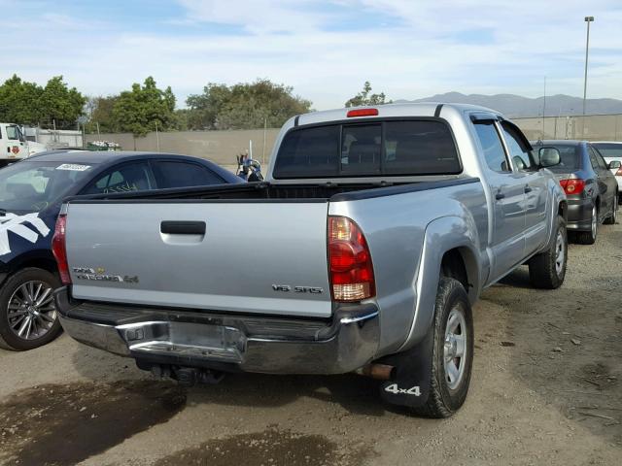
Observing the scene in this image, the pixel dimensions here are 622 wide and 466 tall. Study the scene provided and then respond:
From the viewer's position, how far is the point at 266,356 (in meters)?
3.01

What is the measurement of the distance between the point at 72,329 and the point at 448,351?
7.41 ft

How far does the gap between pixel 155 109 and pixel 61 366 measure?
184ft

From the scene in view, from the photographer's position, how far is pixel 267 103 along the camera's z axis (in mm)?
67000

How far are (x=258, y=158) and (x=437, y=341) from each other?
38.9 m

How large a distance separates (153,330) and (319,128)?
2551 mm

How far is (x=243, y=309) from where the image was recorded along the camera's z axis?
10.2 feet

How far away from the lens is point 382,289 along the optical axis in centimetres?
299

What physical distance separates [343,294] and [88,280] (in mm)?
1604

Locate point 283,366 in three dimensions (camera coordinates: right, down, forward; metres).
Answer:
(-0.14, 0.66, 3.02)

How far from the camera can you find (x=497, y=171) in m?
4.95

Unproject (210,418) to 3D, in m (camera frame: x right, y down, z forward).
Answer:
(-0.65, 1.20, 3.94)

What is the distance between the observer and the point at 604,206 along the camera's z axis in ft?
34.2

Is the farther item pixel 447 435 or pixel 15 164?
pixel 15 164

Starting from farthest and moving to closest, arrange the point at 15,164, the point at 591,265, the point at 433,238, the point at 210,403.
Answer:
the point at 591,265 → the point at 15,164 → the point at 210,403 → the point at 433,238

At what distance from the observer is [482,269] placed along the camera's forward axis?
432 centimetres

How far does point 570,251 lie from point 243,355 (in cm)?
734

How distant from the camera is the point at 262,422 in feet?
12.6

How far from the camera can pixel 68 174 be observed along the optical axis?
589 cm

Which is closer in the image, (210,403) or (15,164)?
(210,403)

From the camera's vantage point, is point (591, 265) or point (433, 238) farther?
point (591, 265)

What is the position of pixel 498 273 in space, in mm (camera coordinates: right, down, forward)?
(1476, 318, 4824)

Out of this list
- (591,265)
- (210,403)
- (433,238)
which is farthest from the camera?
(591,265)
